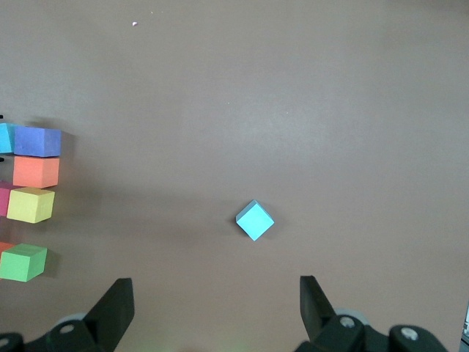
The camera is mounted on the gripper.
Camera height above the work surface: 66 centimetres
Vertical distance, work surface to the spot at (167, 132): 0 centimetres
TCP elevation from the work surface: 50 centimetres
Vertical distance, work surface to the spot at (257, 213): 6 centimetres
